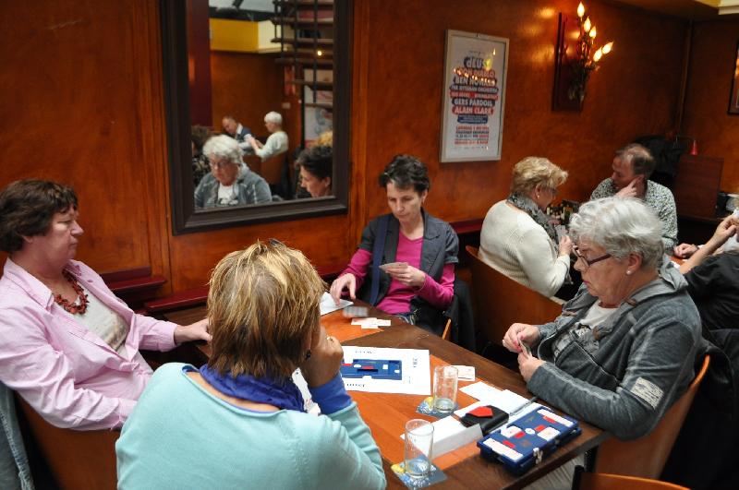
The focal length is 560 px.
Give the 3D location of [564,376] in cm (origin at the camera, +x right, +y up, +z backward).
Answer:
(62, -42, -178)

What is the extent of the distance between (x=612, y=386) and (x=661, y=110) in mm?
4894

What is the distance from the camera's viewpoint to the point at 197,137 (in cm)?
281

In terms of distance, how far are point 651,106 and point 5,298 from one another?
18.7ft

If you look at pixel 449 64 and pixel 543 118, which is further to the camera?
pixel 543 118

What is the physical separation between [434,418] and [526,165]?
1997mm

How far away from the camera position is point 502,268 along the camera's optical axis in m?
3.21

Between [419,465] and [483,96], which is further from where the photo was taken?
[483,96]

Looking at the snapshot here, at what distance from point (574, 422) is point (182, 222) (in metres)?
1.92

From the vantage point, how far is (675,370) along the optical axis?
1640mm

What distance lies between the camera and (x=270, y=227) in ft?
9.81

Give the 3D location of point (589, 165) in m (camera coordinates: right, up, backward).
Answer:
(1.98, 0.71, -5.06)

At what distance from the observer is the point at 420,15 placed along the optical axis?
3.41 meters

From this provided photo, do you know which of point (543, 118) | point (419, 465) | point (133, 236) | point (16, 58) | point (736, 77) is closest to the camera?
point (419, 465)

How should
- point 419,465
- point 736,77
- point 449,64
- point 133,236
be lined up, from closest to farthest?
1. point 419,465
2. point 133,236
3. point 449,64
4. point 736,77

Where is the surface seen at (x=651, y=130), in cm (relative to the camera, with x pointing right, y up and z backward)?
(284, 115, -568)

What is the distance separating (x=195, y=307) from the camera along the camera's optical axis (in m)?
2.72

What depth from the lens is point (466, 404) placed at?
1791 millimetres

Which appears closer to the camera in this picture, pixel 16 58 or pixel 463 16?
pixel 16 58

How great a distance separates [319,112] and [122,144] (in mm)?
1228

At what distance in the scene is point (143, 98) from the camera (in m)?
2.47

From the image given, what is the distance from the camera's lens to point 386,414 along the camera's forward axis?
1743mm

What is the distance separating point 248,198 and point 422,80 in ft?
4.45
